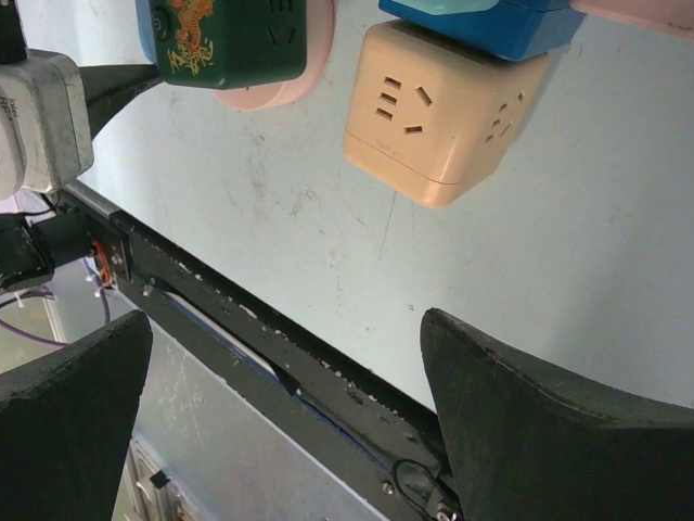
### If you covered the half of the photo that doesn't show the green block at pixel (229, 42), which half would stay visible, left or right?
Left

### Is it false or true that the beige socket cube at pixel (442, 97) lies on the side of the green block at pixel (229, 42) opposite the right?
False

